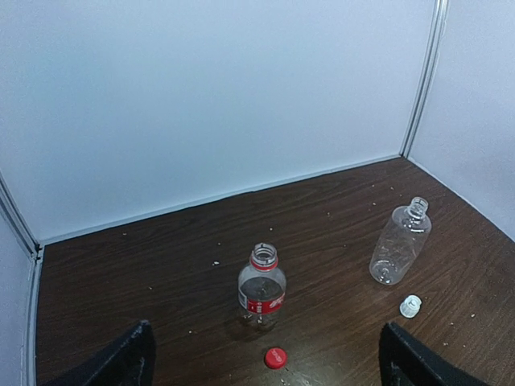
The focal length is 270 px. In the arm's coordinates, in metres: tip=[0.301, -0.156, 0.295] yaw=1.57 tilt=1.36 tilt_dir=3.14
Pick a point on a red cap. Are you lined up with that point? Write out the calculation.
Red cap: at (276, 357)
Going straight down, the gripper lands: below the image
Offset right in the image ≈ 0.025 m
Offset up in the image ≈ 0.096 m
Image right, in the arm's axes = (cos(yaw), sin(yaw)) = (cos(1.57), sin(1.57)) = (0.001, 1.000)
Image up, in the arm's axes = (-sin(yaw), cos(yaw)) = (-1.000, 0.001)
Move = offset right * image right + offset up * image up = 0.025 * (0.001, 1.000) + 0.096 * (-1.000, 0.001) = (-0.096, 0.025) m
Goal = tip + move = (0.301, -0.156) + (-0.096, 0.025) = (0.205, -0.131) m
Distance to move = sqrt((-0.096)^2 + 0.025^2) = 0.099 m
Lined up (within 0.02 m)? 0.099 >= 0.02, so no
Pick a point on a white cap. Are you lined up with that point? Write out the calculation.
White cap: at (410, 307)
Going straight down, the gripper lands: below the image
Offset right in the image ≈ 0.251 m
Offset up in the image ≈ 0.164 m
Image right, in the arm's axes = (cos(yaw), sin(yaw)) = (cos(1.57), sin(1.57)) = (0.001, 1.000)
Image up, in the arm's axes = (-sin(yaw), cos(yaw)) = (-1.000, 0.001)
Move = offset right * image right + offset up * image up = 0.251 * (0.001, 1.000) + 0.164 * (-1.000, 0.001) = (-0.164, 0.251) m
Goal = tip + move = (0.301, -0.156) + (-0.164, 0.251) = (0.137, 0.095) m
Distance to move = sqrt((-0.164)^2 + 0.251^2) = 0.300 m
Lined up (within 0.02 m)? 0.300 >= 0.02, so no
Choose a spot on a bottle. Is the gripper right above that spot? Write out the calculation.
Bottle: at (406, 231)
Going straight down, the gripper lands: below the image
Offset right in the image ≈ 0.220 m
Offset up in the image ≈ 0.234 m
Image right, in the arm's axes = (cos(yaw), sin(yaw)) = (cos(1.57), sin(1.57)) = (0.001, 1.000)
Image up, in the arm's axes = (-sin(yaw), cos(yaw)) = (-1.000, 0.001)
Move = offset right * image right + offset up * image up = 0.220 * (0.001, 1.000) + 0.234 * (-1.000, 0.001) = (-0.234, 0.220) m
Goal = tip + move = (0.301, -0.156) + (-0.234, 0.220) = (0.067, 0.064) m
Distance to move = sqrt((-0.234)^2 + 0.220^2) = 0.321 m
Lined up (within 0.02 m)? 0.321 >= 0.02, so no
